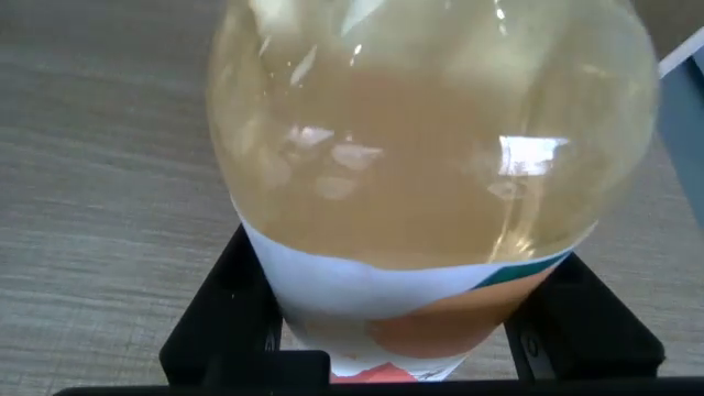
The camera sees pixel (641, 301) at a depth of 20.8 centimetres.
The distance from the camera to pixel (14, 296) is 15.0 centimetres.
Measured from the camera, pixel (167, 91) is 21.3 centimetres away.
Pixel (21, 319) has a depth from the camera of 14.7 centimetres.
